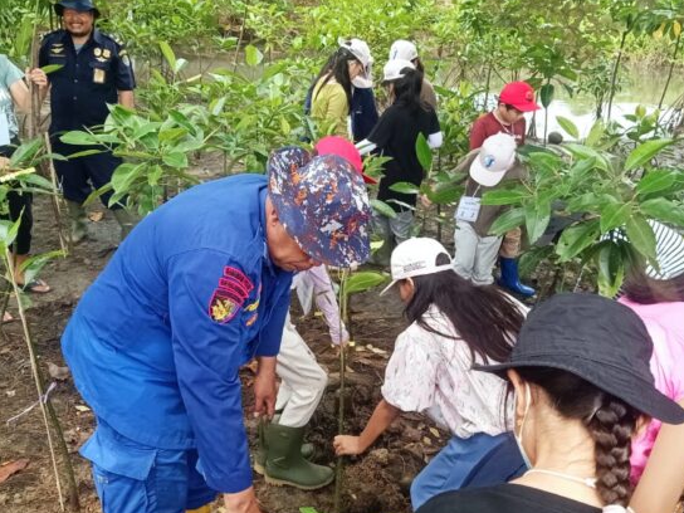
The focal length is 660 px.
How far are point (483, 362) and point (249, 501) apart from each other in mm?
799

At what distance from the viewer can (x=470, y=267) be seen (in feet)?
13.6

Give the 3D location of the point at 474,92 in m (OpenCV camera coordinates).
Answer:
(1.23, -1.52, 6.07)

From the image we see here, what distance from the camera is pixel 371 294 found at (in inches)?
175

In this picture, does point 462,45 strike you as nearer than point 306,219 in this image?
No

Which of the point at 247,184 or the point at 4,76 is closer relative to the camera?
the point at 247,184

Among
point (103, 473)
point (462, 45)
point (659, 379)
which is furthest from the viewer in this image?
point (462, 45)

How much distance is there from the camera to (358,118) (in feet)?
15.6

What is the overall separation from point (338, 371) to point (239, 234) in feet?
6.79

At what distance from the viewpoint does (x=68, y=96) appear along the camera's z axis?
4157mm

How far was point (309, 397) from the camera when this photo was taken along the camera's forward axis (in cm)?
260

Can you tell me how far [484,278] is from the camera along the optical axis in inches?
165

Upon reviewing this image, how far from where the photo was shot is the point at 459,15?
23.4ft

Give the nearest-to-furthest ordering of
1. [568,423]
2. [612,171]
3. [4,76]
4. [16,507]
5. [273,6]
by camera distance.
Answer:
[568,423], [612,171], [16,507], [4,76], [273,6]

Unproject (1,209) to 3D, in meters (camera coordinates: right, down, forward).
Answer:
(-1.33, -0.19, 2.57)

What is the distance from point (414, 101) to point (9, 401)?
2922mm

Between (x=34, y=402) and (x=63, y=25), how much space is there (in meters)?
2.38

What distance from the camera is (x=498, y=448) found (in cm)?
182

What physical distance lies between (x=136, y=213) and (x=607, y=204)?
3.27 m

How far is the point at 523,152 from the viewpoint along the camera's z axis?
2.36 meters

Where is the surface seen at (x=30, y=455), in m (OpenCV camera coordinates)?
(-1.28, 0.82, 2.74)

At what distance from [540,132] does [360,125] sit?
19.5 feet

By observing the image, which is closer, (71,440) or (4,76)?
(71,440)
